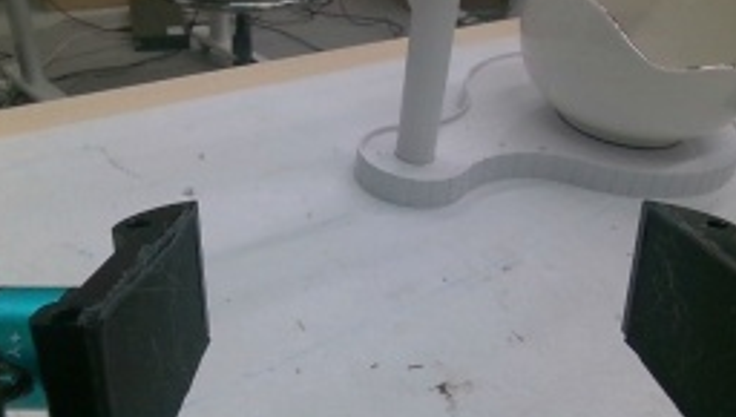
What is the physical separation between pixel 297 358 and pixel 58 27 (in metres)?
2.353

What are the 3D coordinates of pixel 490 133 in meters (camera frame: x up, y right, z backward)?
(0.041, 0.067, -0.346)

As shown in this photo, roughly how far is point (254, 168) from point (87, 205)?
0.269 feet

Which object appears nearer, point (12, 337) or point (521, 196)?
point (12, 337)

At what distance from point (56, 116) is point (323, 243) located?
186 millimetres

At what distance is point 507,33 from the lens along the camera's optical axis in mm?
557

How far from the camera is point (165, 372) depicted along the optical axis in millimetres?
84

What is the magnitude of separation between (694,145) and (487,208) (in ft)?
0.464

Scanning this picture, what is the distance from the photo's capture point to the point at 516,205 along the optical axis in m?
0.314

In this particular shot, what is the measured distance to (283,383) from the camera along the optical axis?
0.686 feet

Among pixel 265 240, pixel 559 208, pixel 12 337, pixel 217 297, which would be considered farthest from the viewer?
pixel 559 208

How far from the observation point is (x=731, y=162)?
0.348m

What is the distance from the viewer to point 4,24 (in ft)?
6.773

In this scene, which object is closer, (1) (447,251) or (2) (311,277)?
(2) (311,277)

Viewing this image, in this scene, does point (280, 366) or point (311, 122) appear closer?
point (280, 366)

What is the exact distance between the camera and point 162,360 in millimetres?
84

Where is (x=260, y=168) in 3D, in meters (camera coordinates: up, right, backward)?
(0.020, -0.056, -0.323)

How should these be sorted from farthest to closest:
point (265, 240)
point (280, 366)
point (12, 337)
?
point (265, 240), point (280, 366), point (12, 337)

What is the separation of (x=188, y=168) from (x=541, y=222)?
0.584 feet

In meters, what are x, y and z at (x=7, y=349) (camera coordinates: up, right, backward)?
(-0.017, -0.044, -0.075)

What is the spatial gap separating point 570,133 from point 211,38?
6.317 ft

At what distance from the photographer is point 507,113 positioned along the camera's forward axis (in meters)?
0.371

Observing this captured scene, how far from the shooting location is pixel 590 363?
22.9cm
